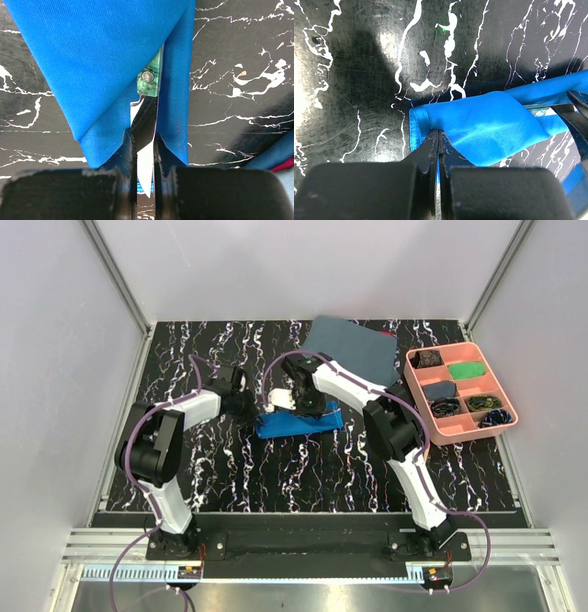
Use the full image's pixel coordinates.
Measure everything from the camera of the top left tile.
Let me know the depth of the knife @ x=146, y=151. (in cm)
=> It's about 12.6 centimeters away.
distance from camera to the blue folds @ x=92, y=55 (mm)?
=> Roughly 81 millimeters from the viewpoint.
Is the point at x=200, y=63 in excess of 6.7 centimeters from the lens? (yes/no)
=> yes
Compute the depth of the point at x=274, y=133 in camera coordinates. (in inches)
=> 7.2 inches.
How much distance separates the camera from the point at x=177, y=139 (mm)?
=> The depth is 140 millimeters.
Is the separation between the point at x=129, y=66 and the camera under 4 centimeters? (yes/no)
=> no
